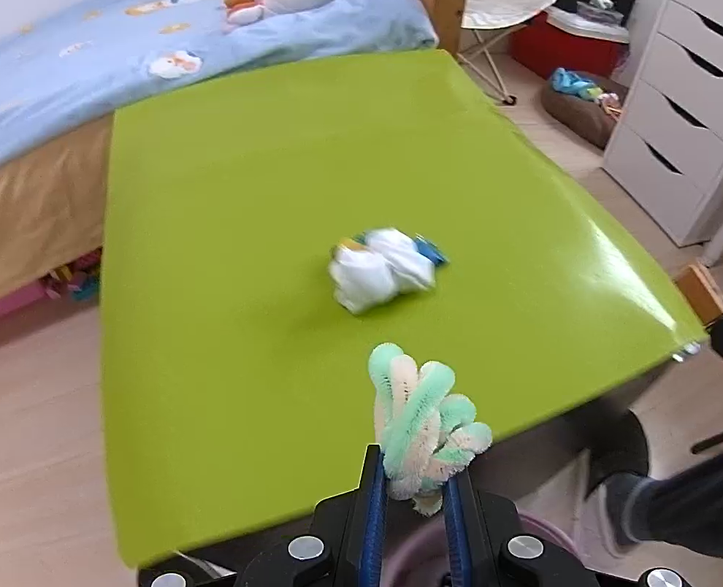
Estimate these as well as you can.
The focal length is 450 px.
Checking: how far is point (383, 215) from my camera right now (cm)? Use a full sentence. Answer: Along the camera's viewing axis, point (383, 215) is 37.2 cm out.
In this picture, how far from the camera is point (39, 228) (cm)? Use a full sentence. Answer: Point (39, 228) is at a depth of 61.8 cm.
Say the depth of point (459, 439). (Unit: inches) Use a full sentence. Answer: The estimated depth of point (459, 439) from the camera is 4.2 in.
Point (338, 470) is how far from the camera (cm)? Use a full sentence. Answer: From where the picture was taken, point (338, 470) is about 23.3 cm away.
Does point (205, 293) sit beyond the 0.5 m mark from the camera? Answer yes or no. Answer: no
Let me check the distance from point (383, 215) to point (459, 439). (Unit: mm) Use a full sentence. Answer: In the real scene, point (383, 215) and point (459, 439) are separated by 284 mm, point to point.
